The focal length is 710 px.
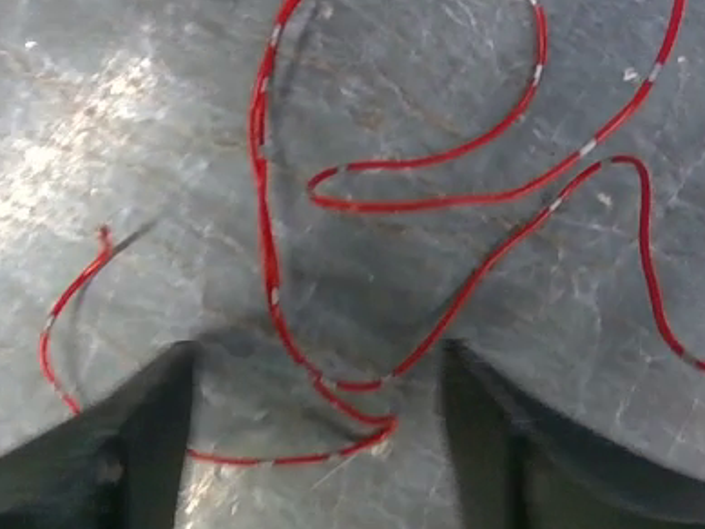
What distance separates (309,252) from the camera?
151mm

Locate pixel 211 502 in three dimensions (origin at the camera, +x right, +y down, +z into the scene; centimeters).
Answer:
(-3.2, 5.4, 15.9)

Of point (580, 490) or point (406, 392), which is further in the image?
point (406, 392)

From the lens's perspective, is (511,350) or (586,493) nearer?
(586,493)

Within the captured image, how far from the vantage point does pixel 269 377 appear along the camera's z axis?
155 mm

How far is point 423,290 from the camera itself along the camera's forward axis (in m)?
0.15

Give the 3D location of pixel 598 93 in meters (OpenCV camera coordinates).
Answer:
(0.051, -0.035, 0.149)

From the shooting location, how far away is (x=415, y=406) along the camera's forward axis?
0.16 m

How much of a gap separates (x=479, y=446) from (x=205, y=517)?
0.07m

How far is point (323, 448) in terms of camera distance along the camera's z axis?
158mm

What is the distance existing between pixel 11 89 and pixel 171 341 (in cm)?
6.1

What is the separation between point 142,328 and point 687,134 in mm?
123

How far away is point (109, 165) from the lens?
0.478 ft

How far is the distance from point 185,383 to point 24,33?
0.254ft

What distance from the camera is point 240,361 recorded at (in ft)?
0.51

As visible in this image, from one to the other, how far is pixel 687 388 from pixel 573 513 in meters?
0.10

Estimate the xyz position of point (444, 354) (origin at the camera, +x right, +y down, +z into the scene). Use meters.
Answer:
(0.019, 0.019, 0.151)

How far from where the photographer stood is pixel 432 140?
0.15 m

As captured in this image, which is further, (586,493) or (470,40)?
(470,40)

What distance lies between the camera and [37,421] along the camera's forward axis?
154mm

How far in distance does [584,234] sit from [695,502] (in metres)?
0.09
